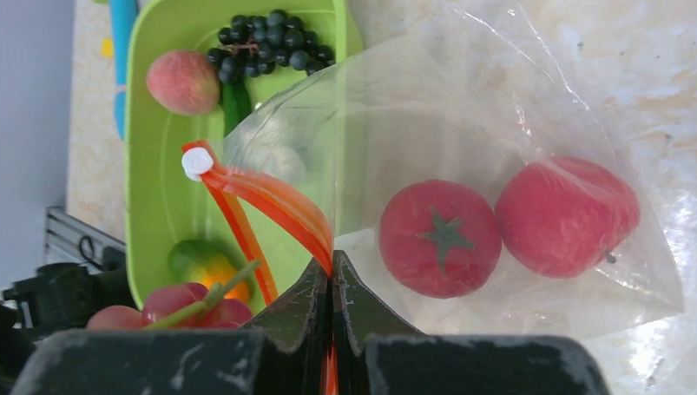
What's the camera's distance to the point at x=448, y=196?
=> Approx. 0.281 m
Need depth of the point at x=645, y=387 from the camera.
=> Approx. 0.256 m
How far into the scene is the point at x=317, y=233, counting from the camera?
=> Approx. 0.130 m
